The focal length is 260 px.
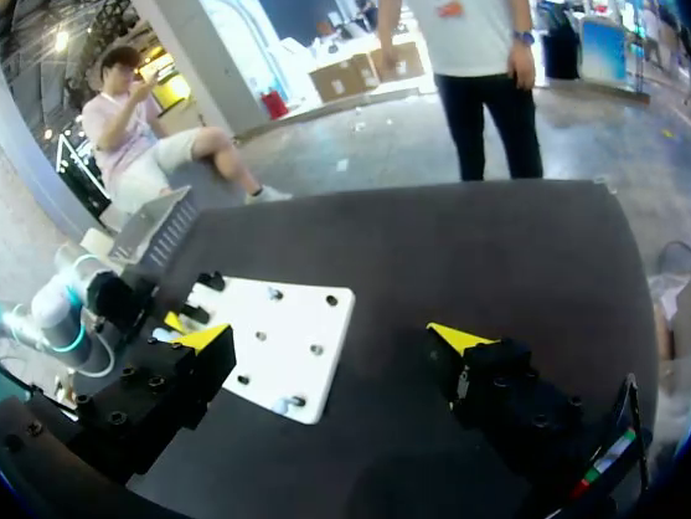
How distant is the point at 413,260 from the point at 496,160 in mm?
1426

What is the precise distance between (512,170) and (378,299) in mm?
807

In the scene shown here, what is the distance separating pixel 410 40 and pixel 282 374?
10.942 feet

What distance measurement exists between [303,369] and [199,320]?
202 mm

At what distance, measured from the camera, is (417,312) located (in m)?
0.265

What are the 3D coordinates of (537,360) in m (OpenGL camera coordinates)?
(0.177, -0.098, -0.182)

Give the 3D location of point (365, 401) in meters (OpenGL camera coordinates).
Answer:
(0.019, -0.138, -0.228)

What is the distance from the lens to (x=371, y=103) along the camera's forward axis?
8.236 ft

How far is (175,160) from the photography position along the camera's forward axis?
96.1 centimetres

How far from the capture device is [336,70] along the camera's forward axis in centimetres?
244.1

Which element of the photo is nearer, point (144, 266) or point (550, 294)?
point (550, 294)

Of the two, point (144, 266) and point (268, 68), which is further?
point (268, 68)

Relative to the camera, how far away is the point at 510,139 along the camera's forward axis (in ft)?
2.180

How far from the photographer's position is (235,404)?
265 millimetres

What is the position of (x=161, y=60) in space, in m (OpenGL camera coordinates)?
(-3.681, 3.871, -3.087)

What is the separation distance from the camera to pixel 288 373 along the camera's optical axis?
0.267 m

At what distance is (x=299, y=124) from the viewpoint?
2.840 metres

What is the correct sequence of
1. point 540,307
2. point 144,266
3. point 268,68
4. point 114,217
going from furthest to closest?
point 268,68 > point 114,217 > point 144,266 > point 540,307

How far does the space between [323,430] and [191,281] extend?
371mm

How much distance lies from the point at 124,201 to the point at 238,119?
269.9cm

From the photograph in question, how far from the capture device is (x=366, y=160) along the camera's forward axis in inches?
71.31

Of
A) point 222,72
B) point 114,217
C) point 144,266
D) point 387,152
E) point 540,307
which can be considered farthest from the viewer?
point 222,72

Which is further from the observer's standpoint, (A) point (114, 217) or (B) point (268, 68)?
(B) point (268, 68)
